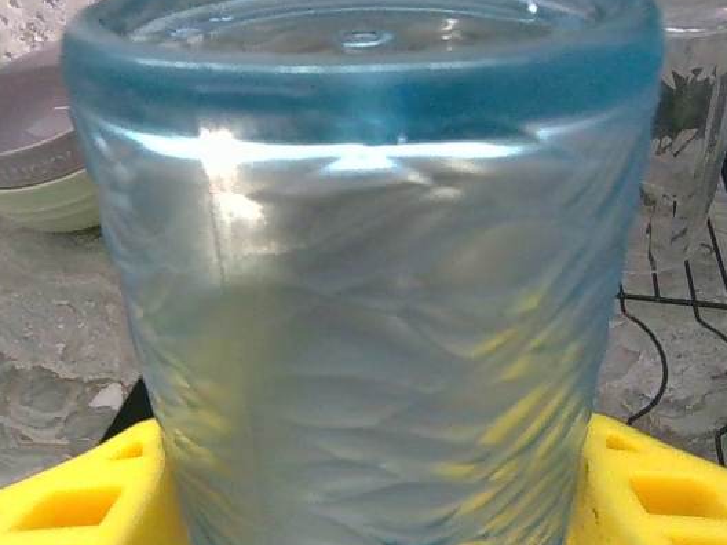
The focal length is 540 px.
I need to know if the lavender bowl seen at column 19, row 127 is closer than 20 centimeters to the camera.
no
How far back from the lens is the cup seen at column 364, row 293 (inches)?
about 2.3 inches
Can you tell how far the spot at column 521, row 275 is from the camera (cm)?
about 6.0 centimeters
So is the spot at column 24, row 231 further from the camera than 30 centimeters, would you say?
yes
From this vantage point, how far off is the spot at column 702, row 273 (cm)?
about 32.0 centimeters
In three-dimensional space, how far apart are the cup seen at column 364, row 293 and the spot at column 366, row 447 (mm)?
about 20 millimeters
